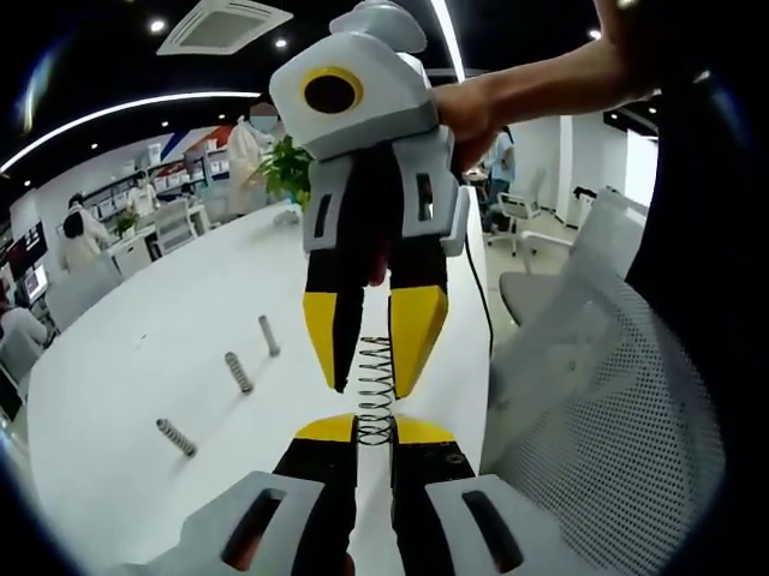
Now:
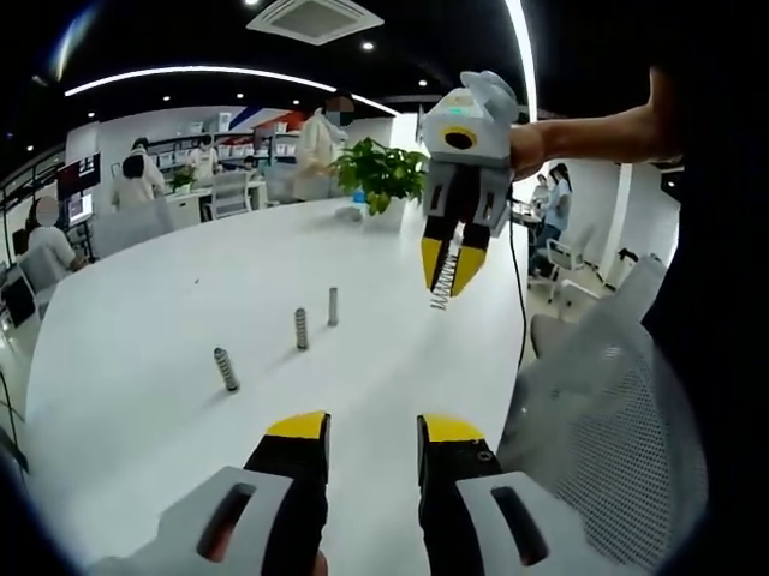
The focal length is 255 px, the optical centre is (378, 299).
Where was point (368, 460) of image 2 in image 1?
hidden
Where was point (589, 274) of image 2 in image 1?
[547, 218]
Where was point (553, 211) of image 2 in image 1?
[498, 166]
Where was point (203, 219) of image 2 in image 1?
[153, 258]
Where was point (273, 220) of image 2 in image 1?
[211, 246]
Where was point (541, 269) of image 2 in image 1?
[498, 224]
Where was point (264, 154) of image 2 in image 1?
[200, 176]
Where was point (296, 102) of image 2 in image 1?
[221, 116]
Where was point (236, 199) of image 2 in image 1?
[180, 230]
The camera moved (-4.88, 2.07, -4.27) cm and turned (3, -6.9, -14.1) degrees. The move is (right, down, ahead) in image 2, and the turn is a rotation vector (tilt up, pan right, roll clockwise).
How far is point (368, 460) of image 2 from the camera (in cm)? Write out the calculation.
Same point in image 1: hidden, so can't triangulate
Estimated depth ≈ 19.5 cm
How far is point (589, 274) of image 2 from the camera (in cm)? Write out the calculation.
Same point in image 1: (547, 218)
Lens distortion: too large to triangulate
Estimated depth ≈ 351.0 cm
